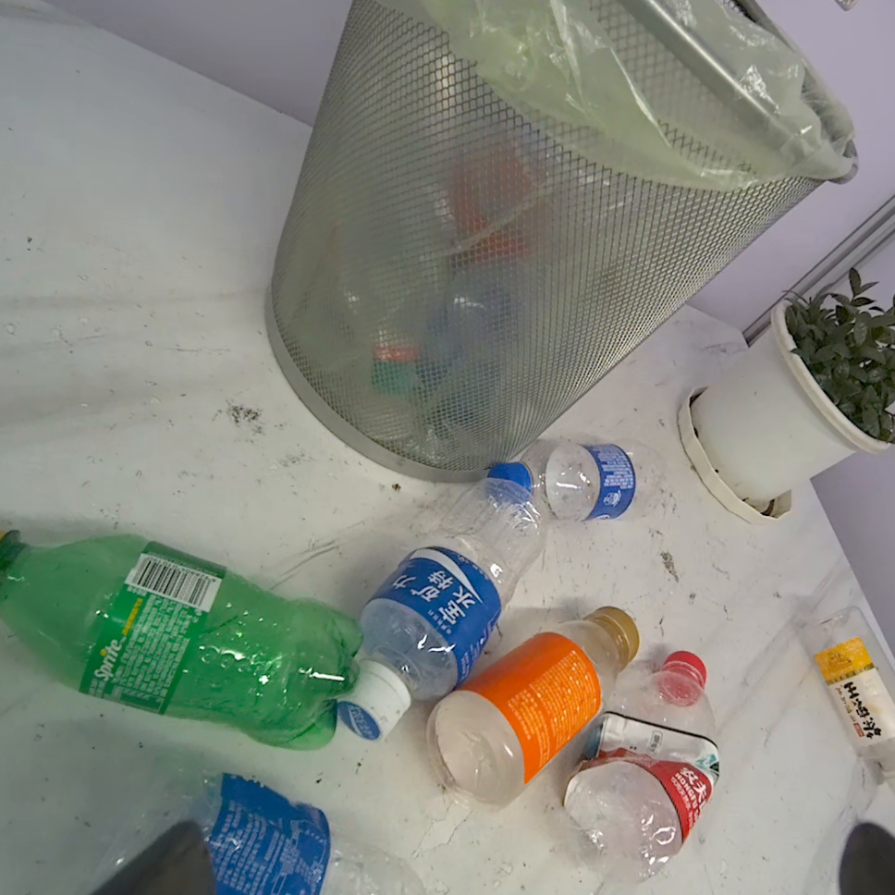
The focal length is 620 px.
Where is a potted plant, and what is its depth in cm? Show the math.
Position in the image: (803, 404)
Endpoints: (777, 305), (848, 455)
Apparent span = √((848 - 777)² + (455 - 305)²) = 166 px
True span ≈ 14.9 cm
Depth = focal length · true span / apparent span = 620 · 14.9 / 166 = 55.7 cm
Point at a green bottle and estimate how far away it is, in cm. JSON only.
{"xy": [138, 619], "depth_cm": 23.7}
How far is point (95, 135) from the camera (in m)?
0.41
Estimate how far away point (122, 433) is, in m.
0.33
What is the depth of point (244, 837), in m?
0.22
